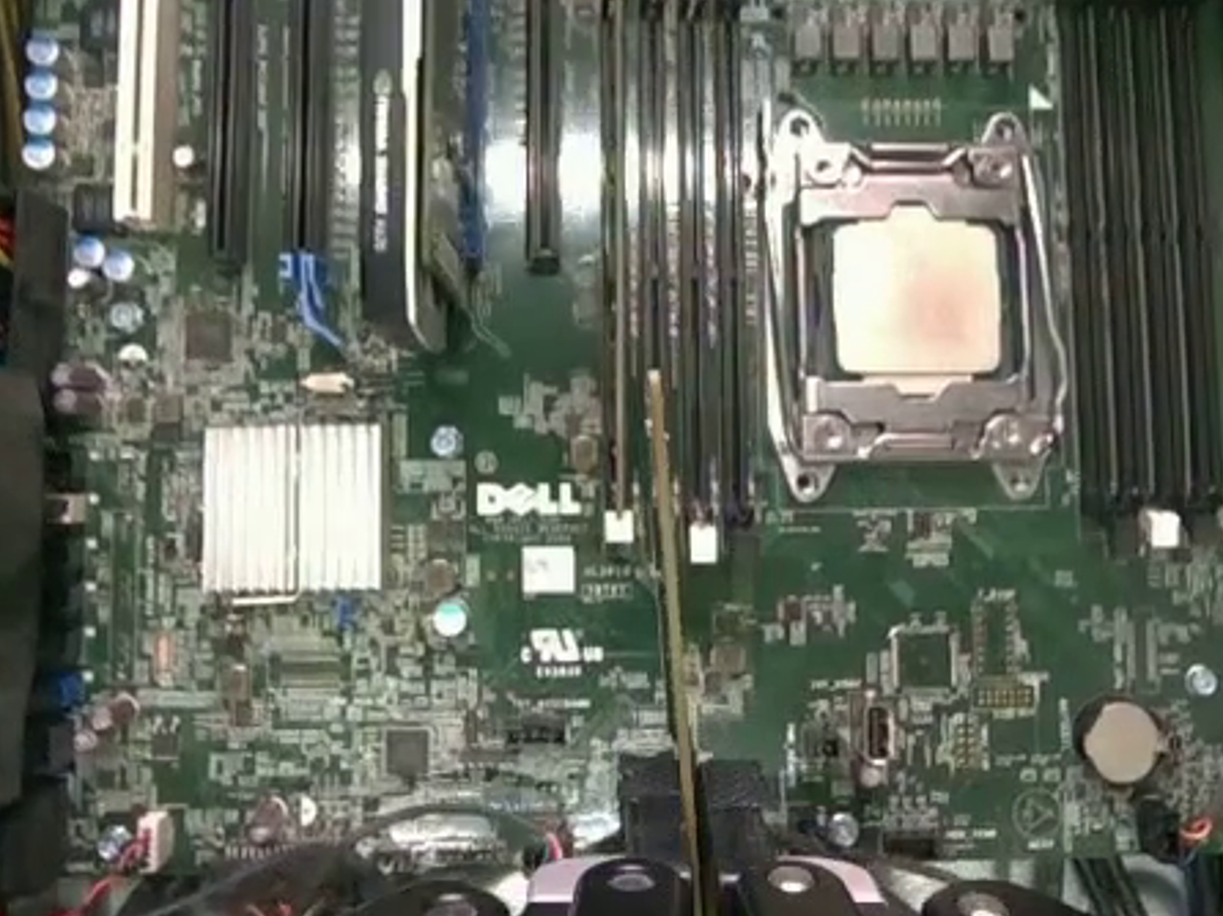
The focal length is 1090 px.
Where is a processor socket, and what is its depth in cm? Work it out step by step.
Position in the image: (900, 308)
Edge pixels: (909, 143), (917, 459)
Span in the image = sqrt((917 - 909)**2 + (459 - 143)**2) = 316 px
Actual span ~ 8.2 cm
Distance = focal length * actual span / span in the image = 1090 * 8.2 / 316 = 28.3 cm
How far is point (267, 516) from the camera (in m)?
0.268
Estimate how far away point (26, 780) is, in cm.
25.4
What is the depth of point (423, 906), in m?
0.103
